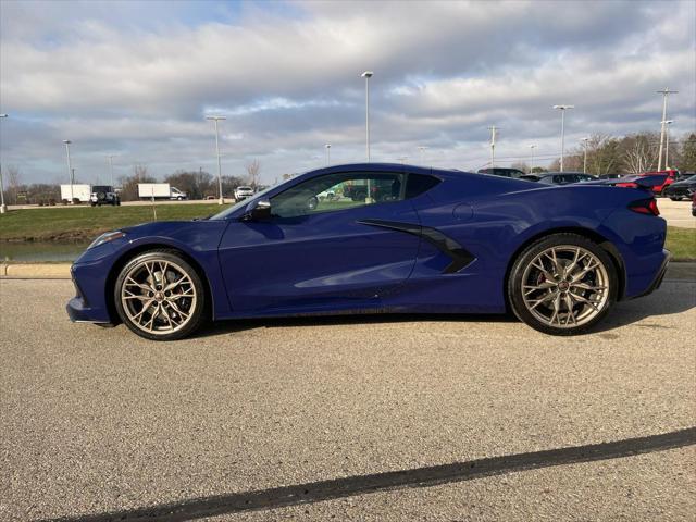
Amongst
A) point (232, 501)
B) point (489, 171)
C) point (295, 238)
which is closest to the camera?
point (232, 501)

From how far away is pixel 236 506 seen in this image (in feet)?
6.20

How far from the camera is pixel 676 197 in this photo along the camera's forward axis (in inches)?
973

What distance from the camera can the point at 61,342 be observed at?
390 centimetres

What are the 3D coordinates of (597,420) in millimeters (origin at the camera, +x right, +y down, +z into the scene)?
(1279, 817, 2490)

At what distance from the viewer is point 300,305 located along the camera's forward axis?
3762 millimetres

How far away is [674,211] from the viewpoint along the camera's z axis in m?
17.1

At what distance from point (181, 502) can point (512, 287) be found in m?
2.79

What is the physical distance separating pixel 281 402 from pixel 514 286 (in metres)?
2.05

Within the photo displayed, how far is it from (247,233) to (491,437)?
2.30m

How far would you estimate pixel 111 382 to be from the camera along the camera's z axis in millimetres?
3100

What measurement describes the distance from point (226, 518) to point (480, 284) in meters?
2.57

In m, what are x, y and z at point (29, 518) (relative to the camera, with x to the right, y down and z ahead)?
(-1.20, 0.97, 1.83)

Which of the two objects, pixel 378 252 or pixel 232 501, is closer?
pixel 232 501

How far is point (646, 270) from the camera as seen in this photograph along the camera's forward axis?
12.5ft

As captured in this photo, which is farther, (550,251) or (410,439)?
(550,251)

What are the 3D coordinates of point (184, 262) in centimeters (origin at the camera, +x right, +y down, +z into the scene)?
(-126, 1, 374)

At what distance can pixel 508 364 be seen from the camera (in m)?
3.23

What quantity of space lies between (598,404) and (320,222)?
222cm

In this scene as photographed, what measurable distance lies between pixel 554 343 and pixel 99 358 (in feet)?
11.0

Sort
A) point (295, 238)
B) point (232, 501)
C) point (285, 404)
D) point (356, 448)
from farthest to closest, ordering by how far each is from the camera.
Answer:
1. point (295, 238)
2. point (285, 404)
3. point (356, 448)
4. point (232, 501)

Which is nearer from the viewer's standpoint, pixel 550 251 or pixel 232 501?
pixel 232 501

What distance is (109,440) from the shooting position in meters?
2.38
